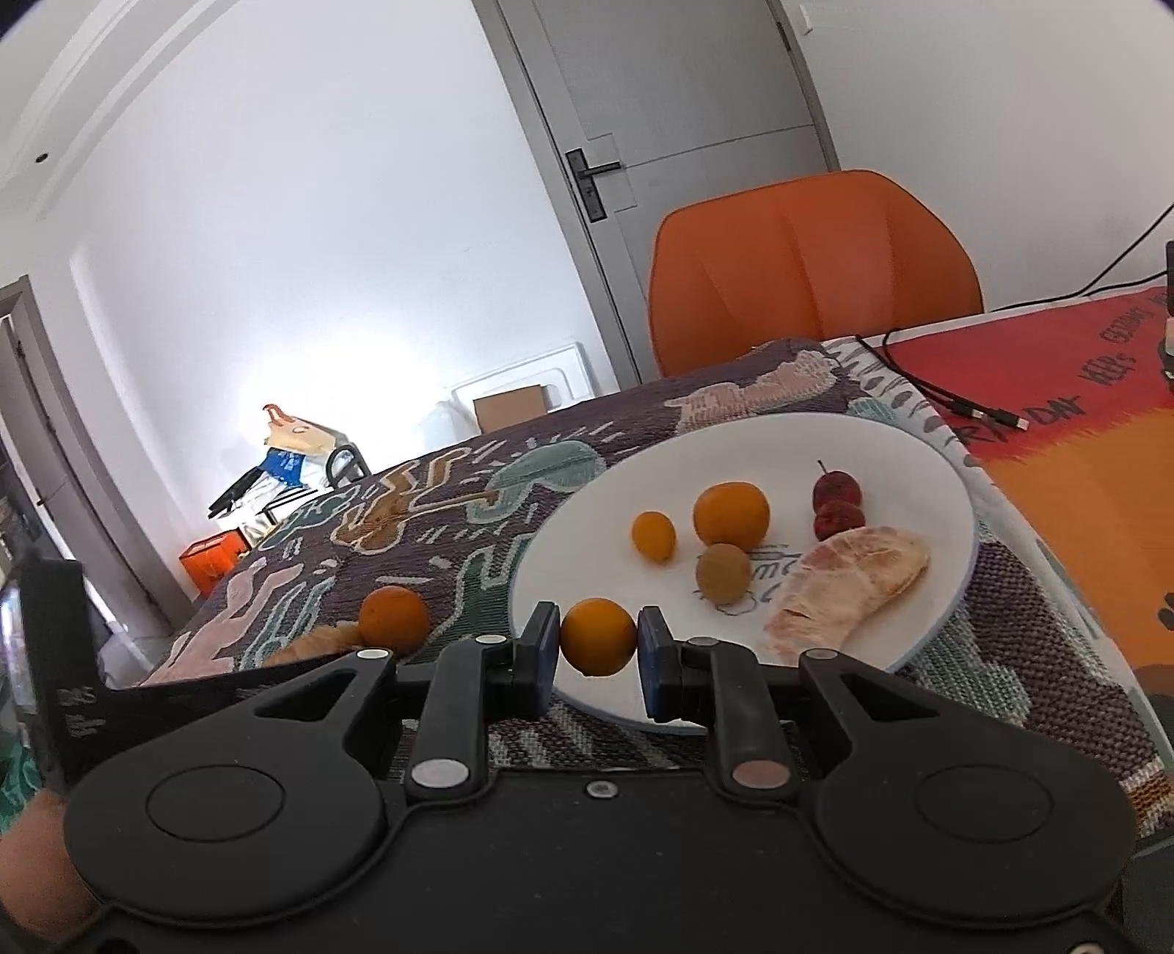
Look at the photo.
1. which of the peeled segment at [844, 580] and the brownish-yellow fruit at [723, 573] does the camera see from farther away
the brownish-yellow fruit
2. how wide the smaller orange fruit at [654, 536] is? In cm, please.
2.4 centimetres
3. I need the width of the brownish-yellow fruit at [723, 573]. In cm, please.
2.5 centimetres
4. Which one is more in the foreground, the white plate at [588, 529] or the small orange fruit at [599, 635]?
the small orange fruit
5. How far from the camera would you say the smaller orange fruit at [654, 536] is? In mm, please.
276 millimetres
